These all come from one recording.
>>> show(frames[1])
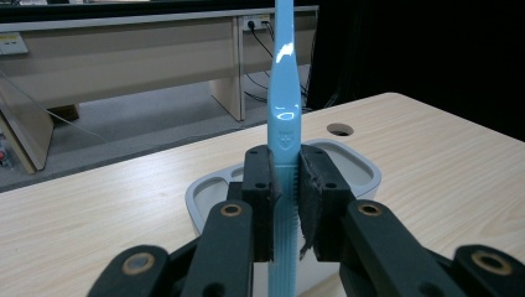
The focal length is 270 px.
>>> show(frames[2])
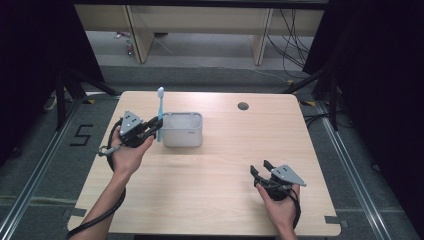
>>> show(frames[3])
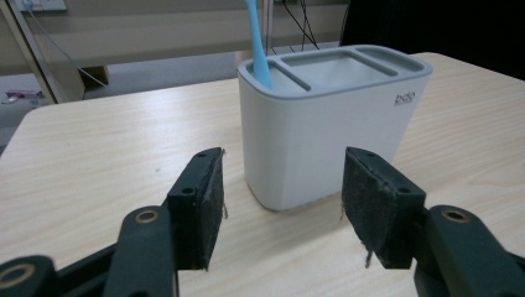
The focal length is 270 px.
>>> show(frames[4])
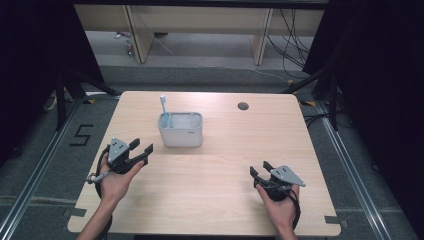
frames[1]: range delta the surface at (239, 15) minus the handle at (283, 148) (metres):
1.4
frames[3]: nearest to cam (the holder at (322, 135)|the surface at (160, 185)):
holder at (322, 135)
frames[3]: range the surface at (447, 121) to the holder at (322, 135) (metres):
0.3
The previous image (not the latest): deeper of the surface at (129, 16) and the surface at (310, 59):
surface at (129, 16)
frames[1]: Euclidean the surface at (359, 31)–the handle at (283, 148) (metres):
1.5
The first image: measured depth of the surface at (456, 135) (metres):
0.5
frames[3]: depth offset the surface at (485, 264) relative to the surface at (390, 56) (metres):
-0.2
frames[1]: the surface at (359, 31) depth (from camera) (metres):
1.4
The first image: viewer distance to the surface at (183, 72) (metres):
1.6
